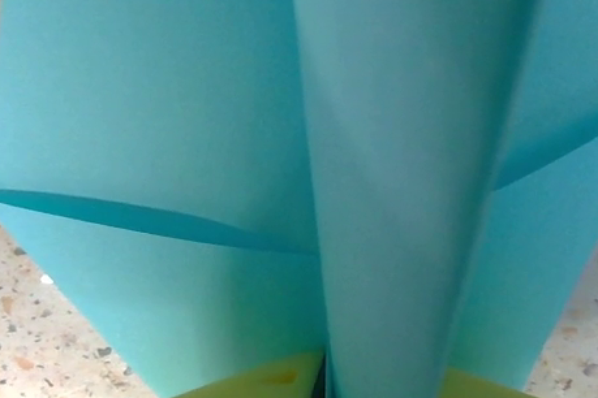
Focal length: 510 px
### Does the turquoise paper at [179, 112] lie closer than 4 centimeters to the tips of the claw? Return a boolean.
False

